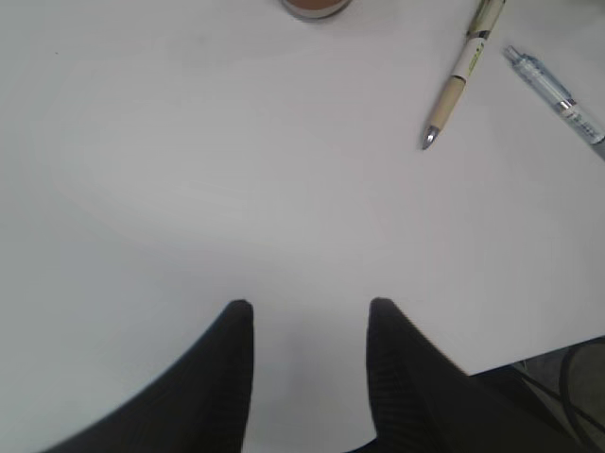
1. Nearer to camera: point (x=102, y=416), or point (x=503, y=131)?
point (x=102, y=416)
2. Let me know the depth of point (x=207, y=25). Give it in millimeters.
309 mm
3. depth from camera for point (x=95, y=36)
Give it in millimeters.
298 mm
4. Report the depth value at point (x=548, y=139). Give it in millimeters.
342 mm
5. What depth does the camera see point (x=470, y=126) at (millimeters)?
333 mm
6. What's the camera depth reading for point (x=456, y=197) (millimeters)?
328 mm
